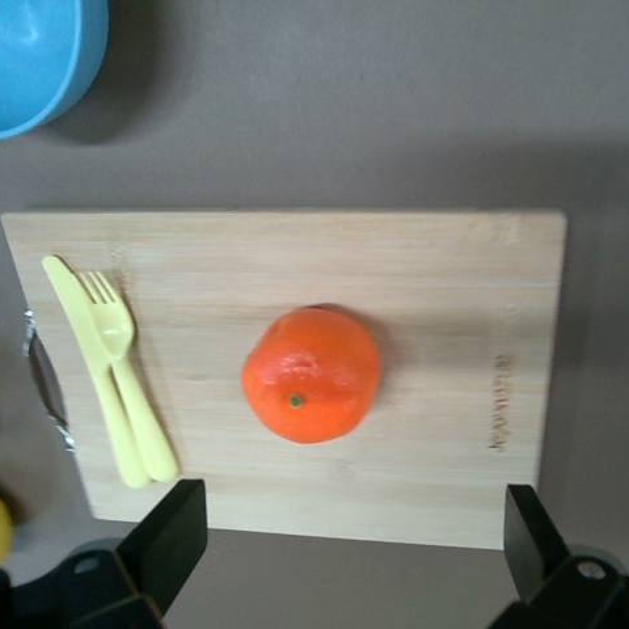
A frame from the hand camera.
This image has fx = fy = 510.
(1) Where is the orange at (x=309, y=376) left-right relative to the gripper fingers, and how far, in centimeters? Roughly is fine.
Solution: 3 centimeters to the left.
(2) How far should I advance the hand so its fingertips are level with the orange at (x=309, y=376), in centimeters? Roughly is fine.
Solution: 10 centimeters.
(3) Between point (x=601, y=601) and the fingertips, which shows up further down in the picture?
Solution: Point (x=601, y=601).
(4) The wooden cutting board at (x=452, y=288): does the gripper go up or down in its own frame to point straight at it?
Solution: Up.
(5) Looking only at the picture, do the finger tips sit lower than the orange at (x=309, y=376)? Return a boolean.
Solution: True.
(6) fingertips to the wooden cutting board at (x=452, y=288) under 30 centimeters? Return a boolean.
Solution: True
